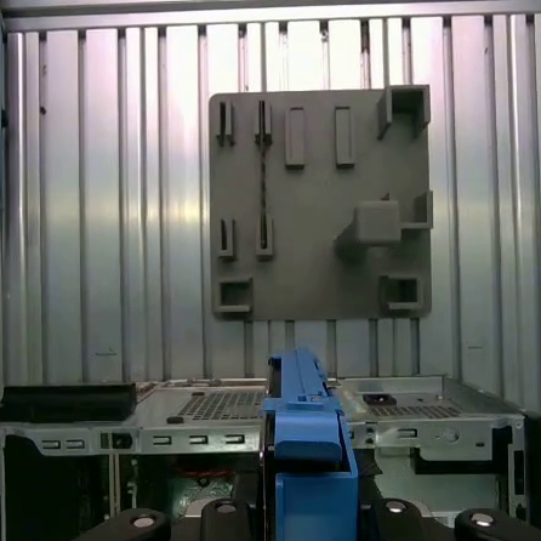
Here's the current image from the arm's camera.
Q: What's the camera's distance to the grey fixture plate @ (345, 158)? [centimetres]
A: approximately 44.4 cm
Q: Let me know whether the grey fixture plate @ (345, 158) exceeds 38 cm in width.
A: no
